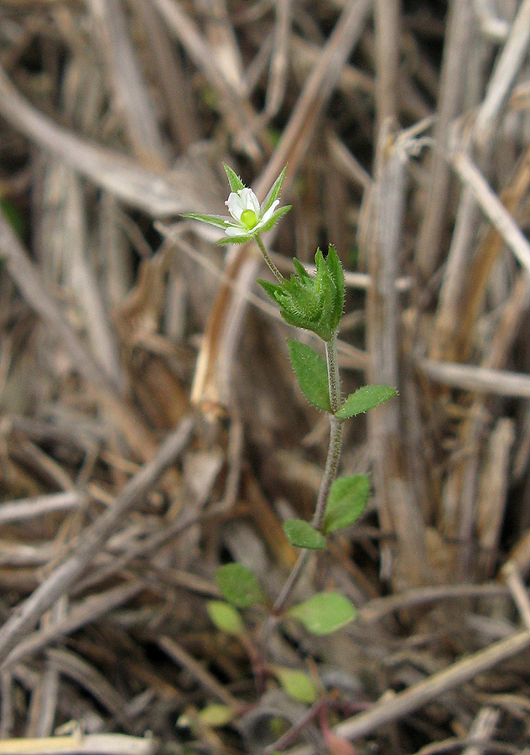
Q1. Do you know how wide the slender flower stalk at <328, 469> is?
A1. 1 mm.

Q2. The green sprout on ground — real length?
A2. 46 mm.

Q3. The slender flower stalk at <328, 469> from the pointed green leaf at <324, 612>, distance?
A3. 19 mm.

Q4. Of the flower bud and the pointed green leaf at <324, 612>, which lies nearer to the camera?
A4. The flower bud.

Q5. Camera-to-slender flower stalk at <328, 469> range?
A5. 93 mm.

